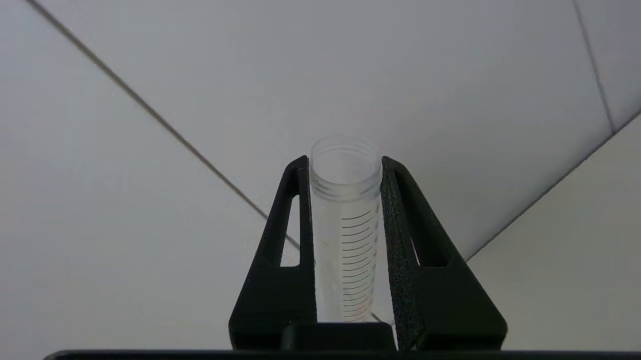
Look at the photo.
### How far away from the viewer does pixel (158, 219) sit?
Depth: 0.308 m.

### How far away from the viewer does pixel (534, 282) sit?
Depth: 0.366 m.

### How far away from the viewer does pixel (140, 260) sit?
Depth: 0.318 m.

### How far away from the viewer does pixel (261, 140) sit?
Depth: 0.310 m.

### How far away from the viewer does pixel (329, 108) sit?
Depth: 0.318 m.

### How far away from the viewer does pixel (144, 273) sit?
Depth: 0.324 m.

